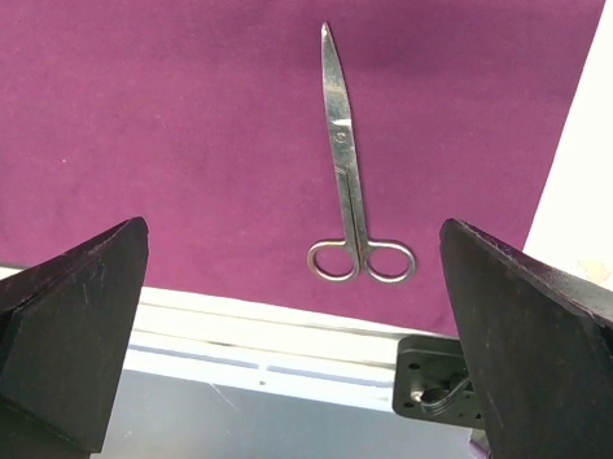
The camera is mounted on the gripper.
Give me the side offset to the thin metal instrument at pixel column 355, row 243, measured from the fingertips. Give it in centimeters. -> Roughly 2.9 centimeters right for the thin metal instrument at pixel column 355, row 243.
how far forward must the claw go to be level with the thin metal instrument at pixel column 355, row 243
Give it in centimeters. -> Roughly 4.9 centimeters ahead of the tips.
